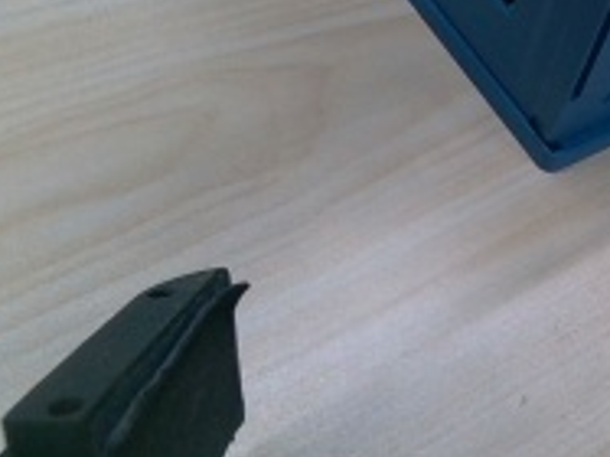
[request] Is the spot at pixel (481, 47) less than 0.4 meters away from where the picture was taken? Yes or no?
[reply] Yes.
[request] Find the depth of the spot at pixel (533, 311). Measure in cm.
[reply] 14.3 centimeters, roughly.
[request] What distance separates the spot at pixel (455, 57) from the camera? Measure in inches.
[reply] It's roughly 7.0 inches from the lens.
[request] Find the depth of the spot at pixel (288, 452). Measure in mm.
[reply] 130 millimeters, roughly.
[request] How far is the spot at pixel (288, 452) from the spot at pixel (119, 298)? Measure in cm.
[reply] Around 4.5 centimeters.
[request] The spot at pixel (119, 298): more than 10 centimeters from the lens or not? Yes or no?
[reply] Yes.
